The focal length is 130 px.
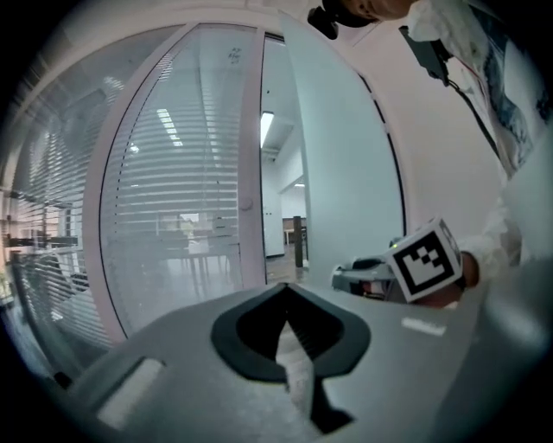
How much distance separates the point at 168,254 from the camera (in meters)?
0.23

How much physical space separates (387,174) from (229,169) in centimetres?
75.9

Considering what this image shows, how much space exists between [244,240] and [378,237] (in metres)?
0.56

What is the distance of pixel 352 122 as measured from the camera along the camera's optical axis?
0.51m

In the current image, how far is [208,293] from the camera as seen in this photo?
0.827 ft

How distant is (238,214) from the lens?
28.9 centimetres

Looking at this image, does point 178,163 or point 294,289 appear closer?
point 294,289

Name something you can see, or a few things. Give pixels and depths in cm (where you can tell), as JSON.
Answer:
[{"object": "glass door", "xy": [346, 174]}, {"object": "partition", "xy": [174, 174], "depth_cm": 24.4}]

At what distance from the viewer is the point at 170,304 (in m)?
0.22

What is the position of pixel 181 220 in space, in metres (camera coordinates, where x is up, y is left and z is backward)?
(-0.002, 0.215, -0.246)

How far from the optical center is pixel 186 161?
25.4cm

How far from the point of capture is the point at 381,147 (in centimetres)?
57.3

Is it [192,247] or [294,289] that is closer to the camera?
[294,289]

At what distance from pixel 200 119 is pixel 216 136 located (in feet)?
0.24

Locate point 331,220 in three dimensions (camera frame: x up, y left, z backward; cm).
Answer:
(-0.3, -16.7, -40.3)

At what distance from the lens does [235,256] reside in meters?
0.28

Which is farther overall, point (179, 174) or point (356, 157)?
point (356, 157)

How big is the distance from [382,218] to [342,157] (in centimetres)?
33.1
